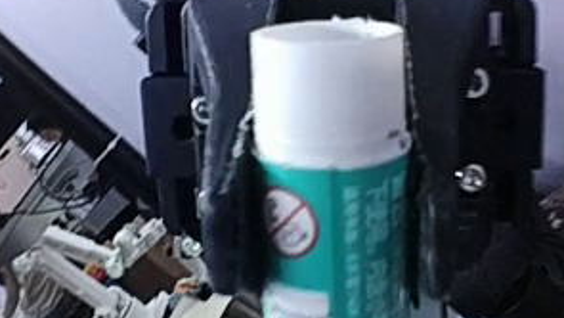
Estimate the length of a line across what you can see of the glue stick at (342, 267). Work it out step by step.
Real span ≈ 1.9 cm
Edge pixels: (269, 271), (403, 264)
Span in the image = √((403 - 269)² + (271 - 264)²) = 134 px
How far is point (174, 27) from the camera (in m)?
0.169
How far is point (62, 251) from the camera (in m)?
1.193
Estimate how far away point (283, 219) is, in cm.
8.8
